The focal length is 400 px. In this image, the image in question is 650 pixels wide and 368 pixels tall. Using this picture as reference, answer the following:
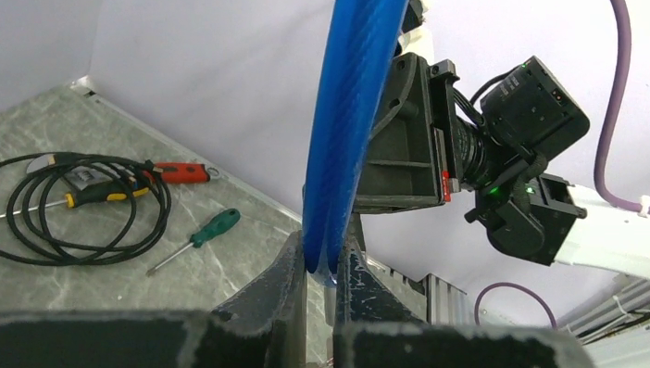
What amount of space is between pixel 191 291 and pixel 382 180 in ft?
1.195

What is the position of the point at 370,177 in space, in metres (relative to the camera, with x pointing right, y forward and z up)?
(0.027, 0.233, 0.004)

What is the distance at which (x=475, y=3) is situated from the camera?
0.514m

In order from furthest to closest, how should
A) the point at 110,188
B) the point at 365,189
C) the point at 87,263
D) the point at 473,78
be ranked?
the point at 473,78 > the point at 110,188 > the point at 87,263 > the point at 365,189

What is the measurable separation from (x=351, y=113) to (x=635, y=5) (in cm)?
58.6

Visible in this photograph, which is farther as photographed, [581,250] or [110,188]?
[110,188]

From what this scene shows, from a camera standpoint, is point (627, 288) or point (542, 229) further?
point (627, 288)

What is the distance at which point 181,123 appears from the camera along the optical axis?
0.705 meters

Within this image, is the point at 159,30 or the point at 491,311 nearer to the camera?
the point at 159,30

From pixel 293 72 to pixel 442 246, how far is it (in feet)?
1.362

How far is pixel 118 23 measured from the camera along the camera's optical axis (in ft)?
2.073

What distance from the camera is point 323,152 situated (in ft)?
0.290

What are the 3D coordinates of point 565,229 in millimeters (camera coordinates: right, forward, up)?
(201, 322, -38)

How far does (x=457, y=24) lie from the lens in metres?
0.531

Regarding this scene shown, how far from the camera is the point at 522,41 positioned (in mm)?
524

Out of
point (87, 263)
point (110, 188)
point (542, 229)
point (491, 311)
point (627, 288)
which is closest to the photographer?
point (542, 229)

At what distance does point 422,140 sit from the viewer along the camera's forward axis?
0.253 metres

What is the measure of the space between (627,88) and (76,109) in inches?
31.28

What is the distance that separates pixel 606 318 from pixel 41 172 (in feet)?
3.049

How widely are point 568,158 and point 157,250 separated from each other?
0.609 metres

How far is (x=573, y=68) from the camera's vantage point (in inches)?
20.79

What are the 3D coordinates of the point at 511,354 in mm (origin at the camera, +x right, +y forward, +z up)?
(15, 31, -14)

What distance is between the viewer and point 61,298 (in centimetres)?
42.8
